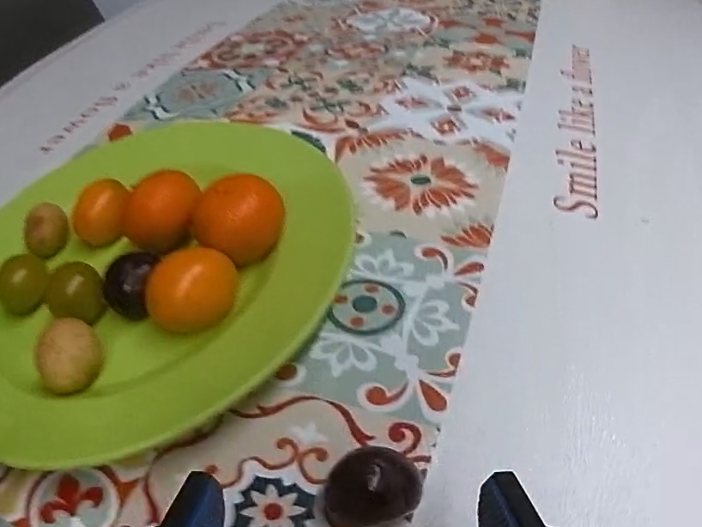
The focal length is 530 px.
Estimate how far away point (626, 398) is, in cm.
17.6
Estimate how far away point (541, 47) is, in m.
0.389
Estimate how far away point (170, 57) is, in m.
0.433
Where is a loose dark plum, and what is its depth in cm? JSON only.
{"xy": [374, 487], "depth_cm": 14.3}
